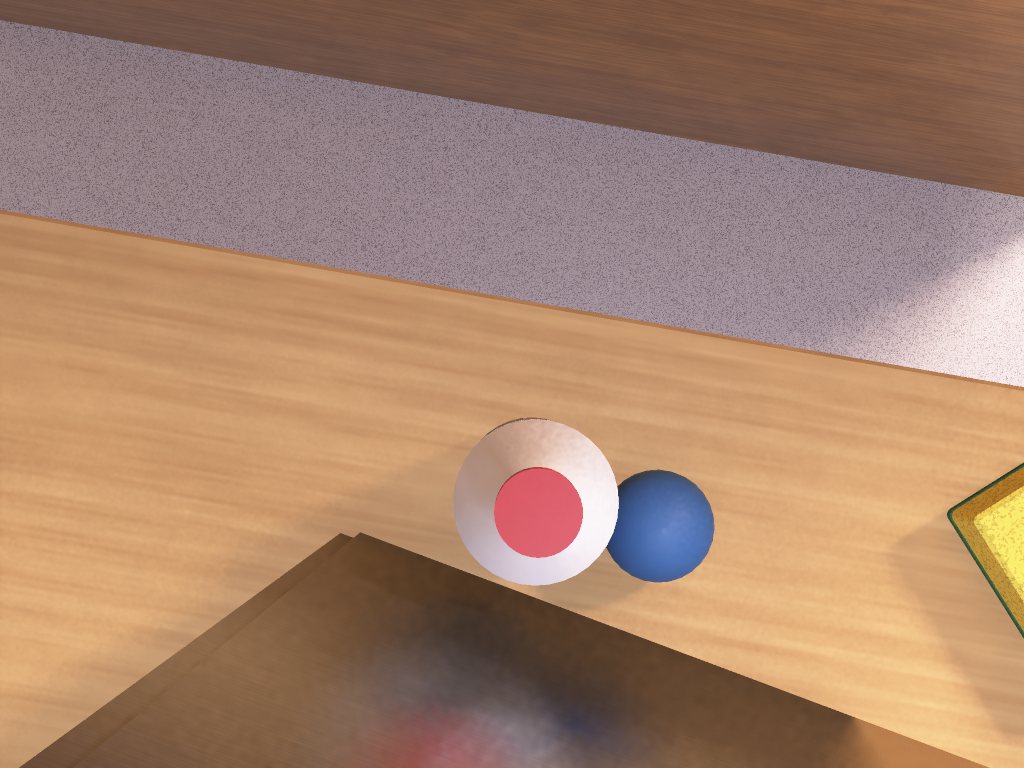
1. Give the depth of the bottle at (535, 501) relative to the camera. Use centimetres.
43.3 cm
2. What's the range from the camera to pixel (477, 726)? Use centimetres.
32.5 cm
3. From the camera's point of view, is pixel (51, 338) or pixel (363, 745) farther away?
pixel (51, 338)
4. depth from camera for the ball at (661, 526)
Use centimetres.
54.6 cm
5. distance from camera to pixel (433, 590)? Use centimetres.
50.9 cm
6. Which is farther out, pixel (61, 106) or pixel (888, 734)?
pixel (61, 106)
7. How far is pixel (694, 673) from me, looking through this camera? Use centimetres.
54.6 cm
